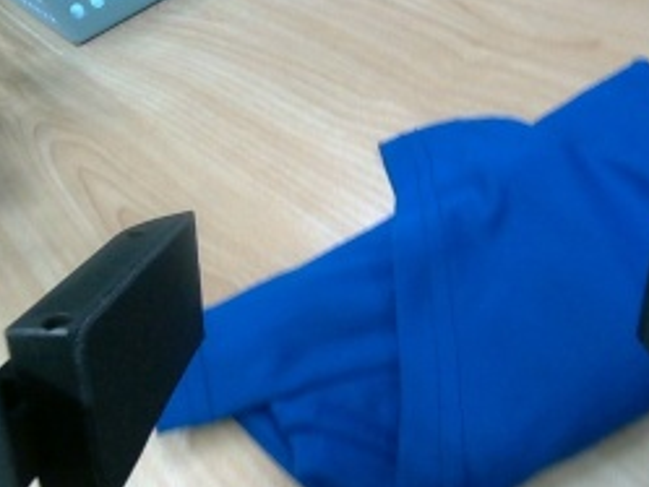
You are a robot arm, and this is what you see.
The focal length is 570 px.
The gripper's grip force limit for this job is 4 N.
<question>How far is the surface at (548, 389) from me, looking through this camera (centimetres)?</question>
<answer>15.8</answer>
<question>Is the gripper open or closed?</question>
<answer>Open</answer>
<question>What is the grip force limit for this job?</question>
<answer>4 N</answer>
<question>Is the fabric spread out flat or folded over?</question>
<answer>Folded over</answer>
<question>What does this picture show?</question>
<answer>A bright blue piece of fabric, possibly a shirt, lies on a light wood-grain surface between black gripper fingers, with part of a grey object at the top left.</answer>
